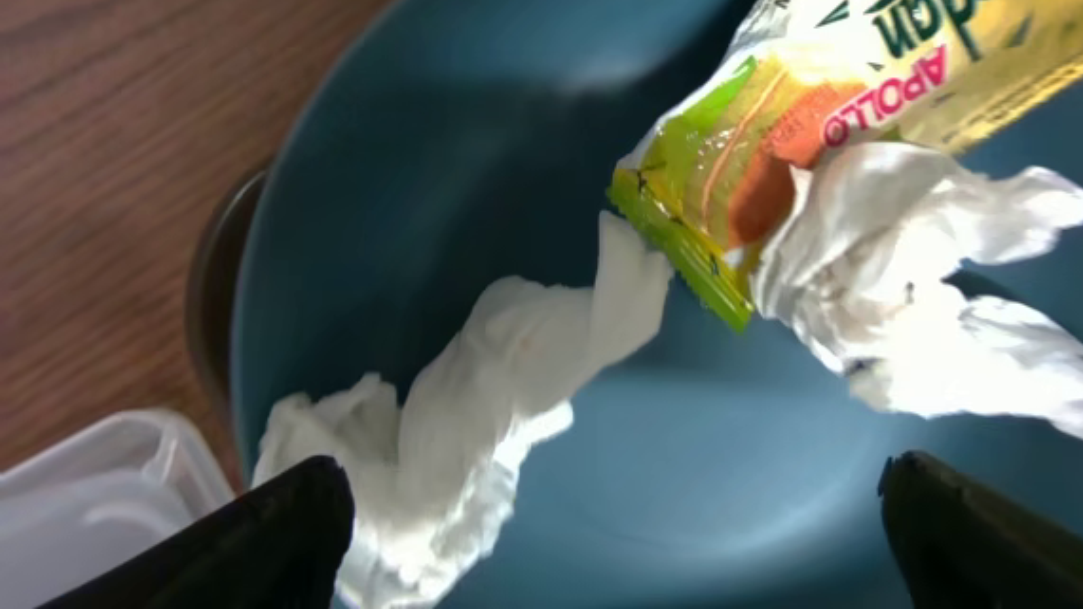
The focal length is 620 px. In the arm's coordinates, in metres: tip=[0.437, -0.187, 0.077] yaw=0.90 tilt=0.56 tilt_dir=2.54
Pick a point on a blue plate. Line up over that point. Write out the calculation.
Blue plate: at (697, 501)
Going straight down, the gripper lands at: (621, 417)
Error right in the image ≈ 0.021 m
Error up in the image ≈ -0.023 m
Image right, in the arm's axes = (cos(yaw), sin(yaw)) = (cos(0.90), sin(0.90)) = (0.622, 0.783)
Image up, in the arm's axes = (-sin(yaw), cos(yaw)) = (-0.783, 0.622)
Move = error right × image right + error up × image up = 0.021 × (0.622, 0.783) + (-0.023) × (-0.783, 0.622) = (0.031, 0.002) m
Goal = tip + move = (0.437, -0.187) + (0.031, 0.002) = (0.468, -0.185) m
Length of the move = √(0.031² + 0.002²) = 0.031 m
Lined up before moving (within 0.02 m)? 0.031 ≥ 0.02, so no
